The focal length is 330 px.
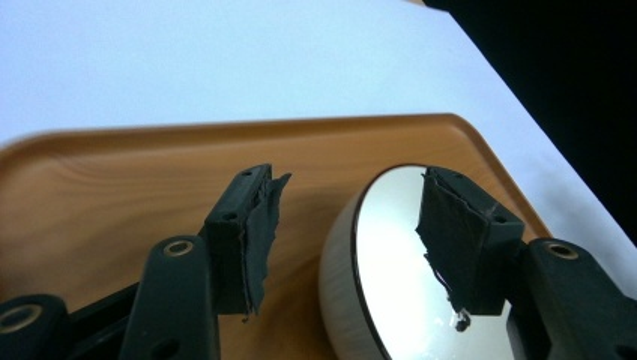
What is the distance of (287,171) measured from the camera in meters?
0.208

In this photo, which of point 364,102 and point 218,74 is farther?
point 364,102

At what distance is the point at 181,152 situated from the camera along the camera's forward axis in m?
0.178

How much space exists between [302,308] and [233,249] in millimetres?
105

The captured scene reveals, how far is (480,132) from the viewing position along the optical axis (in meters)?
0.350

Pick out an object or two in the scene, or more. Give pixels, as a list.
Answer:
- white bowl [398, 276]

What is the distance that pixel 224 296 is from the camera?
0.078 metres

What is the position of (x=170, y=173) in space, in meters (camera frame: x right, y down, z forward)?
(-0.077, -0.004, 0.169)

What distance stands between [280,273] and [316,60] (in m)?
0.203

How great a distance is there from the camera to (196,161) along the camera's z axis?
0.180m

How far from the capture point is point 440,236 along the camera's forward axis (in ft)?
0.292

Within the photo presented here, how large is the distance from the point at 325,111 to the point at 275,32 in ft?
0.302

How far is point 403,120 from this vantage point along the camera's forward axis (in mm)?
298

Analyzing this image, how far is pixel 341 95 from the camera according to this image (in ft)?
0.942

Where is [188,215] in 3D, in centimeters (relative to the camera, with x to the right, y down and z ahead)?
(-6.5, 1.7, 16.3)

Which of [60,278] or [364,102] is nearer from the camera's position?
[60,278]

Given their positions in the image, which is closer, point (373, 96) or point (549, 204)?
point (373, 96)

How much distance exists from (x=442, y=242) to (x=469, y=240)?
0.042 feet
